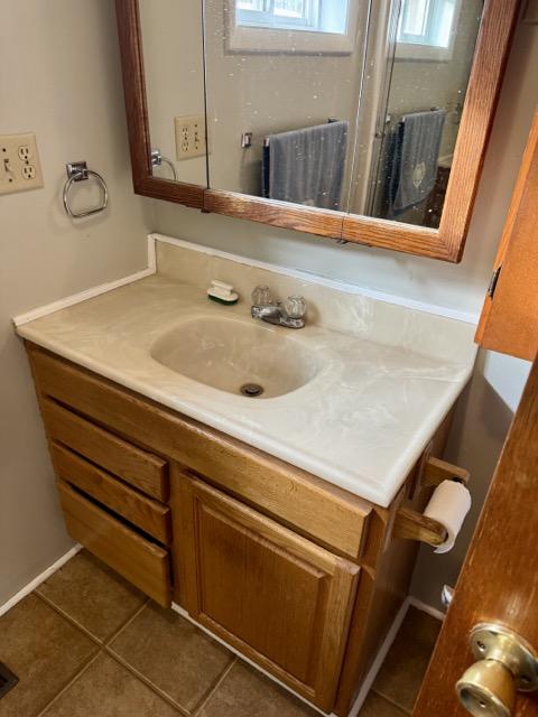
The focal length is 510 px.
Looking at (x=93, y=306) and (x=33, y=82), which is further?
(x=93, y=306)

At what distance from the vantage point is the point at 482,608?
440mm

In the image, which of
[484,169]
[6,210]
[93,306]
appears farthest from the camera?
[93,306]

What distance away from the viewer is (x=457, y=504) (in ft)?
3.01

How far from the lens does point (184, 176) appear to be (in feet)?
4.25

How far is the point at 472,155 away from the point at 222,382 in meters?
0.76

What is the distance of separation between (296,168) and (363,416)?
1.84 feet

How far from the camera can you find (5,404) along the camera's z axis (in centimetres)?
128

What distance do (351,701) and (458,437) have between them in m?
0.65

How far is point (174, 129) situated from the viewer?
4.18 feet

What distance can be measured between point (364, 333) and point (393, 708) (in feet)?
3.10

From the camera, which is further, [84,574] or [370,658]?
[84,574]

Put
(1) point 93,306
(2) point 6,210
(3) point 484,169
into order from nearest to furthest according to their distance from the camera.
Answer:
(3) point 484,169 → (2) point 6,210 → (1) point 93,306

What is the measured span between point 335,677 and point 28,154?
1299 millimetres

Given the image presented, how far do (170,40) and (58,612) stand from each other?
155 cm

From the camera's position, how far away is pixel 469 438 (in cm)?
121

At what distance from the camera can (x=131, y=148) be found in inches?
51.2

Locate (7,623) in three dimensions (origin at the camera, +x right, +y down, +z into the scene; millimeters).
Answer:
(-739, 748, 1447)

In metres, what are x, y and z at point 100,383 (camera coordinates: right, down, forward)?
(-0.37, 0.06, 1.13)

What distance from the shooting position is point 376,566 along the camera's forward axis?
35.4 inches

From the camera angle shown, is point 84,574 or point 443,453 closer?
point 443,453

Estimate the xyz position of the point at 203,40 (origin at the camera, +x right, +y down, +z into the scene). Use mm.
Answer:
(-148, -719, 1161)

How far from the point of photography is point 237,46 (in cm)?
113
